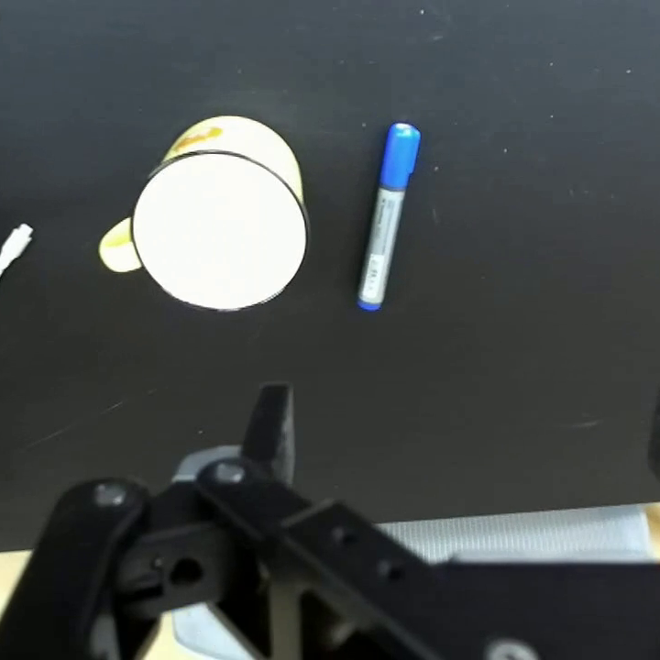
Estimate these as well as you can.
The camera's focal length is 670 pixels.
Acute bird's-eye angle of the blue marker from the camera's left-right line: 81 degrees
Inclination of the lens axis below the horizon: 57 degrees
